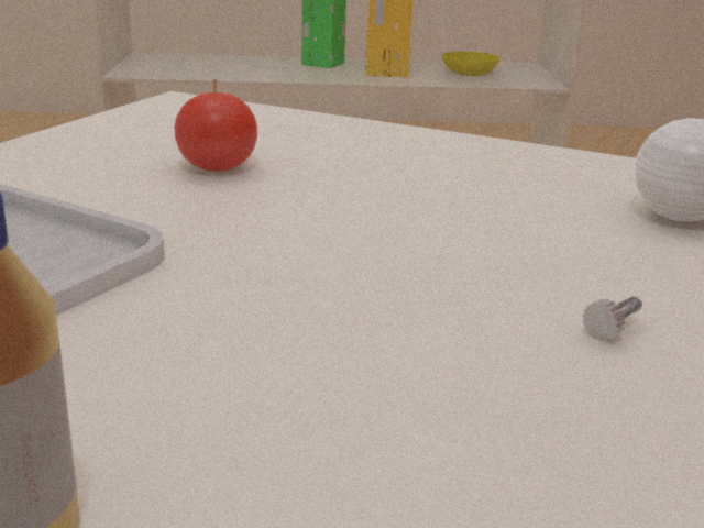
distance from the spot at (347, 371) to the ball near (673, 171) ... 27.5 cm
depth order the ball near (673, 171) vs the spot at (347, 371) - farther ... the ball near (673, 171)
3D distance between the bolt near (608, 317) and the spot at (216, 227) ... 24.7 cm
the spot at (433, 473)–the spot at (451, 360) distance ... 8.5 cm
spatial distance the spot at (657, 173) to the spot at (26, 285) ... 41.7 cm
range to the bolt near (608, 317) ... 40.6 cm
